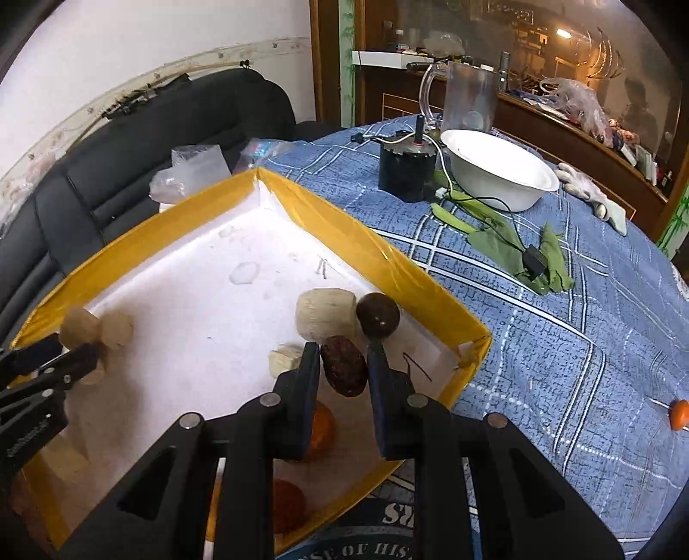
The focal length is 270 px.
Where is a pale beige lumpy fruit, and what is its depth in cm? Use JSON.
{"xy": [323, 314], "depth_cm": 13.5}
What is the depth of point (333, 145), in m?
0.331
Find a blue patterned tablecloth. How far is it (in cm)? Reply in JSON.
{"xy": [560, 301], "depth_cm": 17.0}
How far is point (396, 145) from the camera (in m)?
0.223
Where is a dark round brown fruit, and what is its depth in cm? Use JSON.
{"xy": [378, 316], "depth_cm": 14.9}
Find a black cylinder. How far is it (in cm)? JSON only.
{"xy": [407, 172], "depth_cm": 22.9}
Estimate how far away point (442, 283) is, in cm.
18.2
